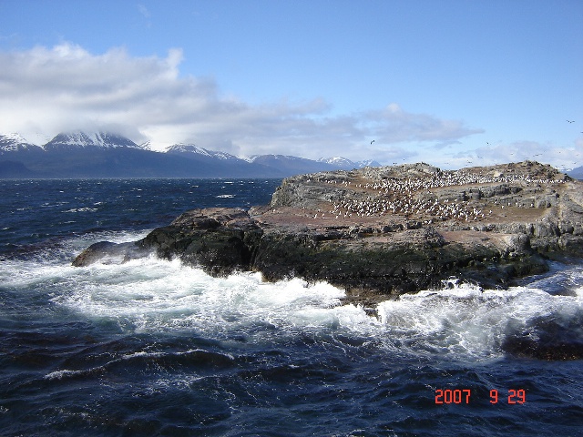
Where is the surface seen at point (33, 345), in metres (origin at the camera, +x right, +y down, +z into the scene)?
(-11.67, 5.74, 20.16)

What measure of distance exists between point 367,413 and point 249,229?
20771 mm

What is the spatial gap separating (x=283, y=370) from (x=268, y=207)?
100ft

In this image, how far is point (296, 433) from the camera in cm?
1412

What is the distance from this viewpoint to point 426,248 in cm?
2770

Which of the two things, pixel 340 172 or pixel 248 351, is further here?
pixel 340 172

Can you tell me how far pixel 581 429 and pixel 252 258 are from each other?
70.4 ft

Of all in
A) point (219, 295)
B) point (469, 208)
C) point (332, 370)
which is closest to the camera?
point (332, 370)

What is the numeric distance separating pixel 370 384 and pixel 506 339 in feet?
24.7

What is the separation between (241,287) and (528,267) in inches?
717

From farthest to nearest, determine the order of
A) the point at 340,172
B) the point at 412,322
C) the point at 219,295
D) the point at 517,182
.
the point at 340,172 → the point at 517,182 → the point at 219,295 → the point at 412,322

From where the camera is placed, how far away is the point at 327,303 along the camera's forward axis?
24562 mm

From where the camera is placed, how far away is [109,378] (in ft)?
57.2

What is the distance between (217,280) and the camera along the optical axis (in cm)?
2992

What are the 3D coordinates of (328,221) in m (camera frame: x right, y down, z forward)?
(3.05, 0.26, 36.84)

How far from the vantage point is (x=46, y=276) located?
102 feet

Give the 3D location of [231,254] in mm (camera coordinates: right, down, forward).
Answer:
(-4217, 2543, 31516)

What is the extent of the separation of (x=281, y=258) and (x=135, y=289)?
9529mm

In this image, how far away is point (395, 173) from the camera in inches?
2340

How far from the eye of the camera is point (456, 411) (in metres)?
15.5

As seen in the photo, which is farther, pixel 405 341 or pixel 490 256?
pixel 490 256

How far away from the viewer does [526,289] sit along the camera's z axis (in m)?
25.7

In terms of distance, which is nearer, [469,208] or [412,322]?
[412,322]
